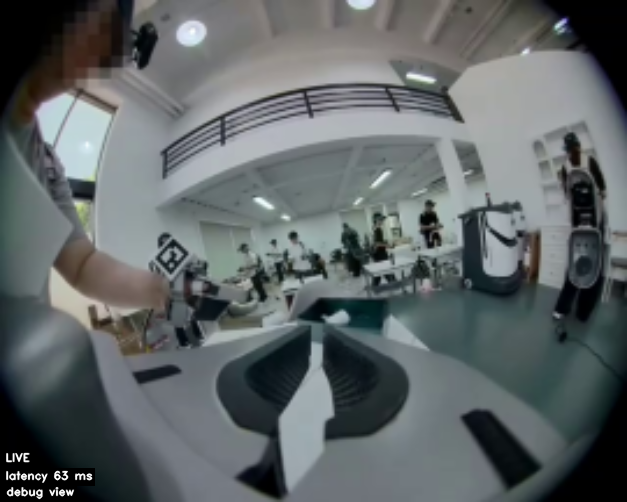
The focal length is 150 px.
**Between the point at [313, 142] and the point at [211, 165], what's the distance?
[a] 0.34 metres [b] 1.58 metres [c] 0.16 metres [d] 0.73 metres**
b

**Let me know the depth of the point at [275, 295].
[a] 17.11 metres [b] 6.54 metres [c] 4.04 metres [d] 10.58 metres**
c

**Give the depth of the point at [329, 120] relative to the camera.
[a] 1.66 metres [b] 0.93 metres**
a

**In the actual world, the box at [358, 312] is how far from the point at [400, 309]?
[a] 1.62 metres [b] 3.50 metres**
a

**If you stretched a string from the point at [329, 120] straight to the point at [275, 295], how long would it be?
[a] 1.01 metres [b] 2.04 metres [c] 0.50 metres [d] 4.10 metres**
d

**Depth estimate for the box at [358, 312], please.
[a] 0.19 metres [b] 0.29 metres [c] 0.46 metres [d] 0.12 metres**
c

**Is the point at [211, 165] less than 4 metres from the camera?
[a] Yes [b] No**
a

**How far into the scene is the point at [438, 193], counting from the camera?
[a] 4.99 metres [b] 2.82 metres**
a

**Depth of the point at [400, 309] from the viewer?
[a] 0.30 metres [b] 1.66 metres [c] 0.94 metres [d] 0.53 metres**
b

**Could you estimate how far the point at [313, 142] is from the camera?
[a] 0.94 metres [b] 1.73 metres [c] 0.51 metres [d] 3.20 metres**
b

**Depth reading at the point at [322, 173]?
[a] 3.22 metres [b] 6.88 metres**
a

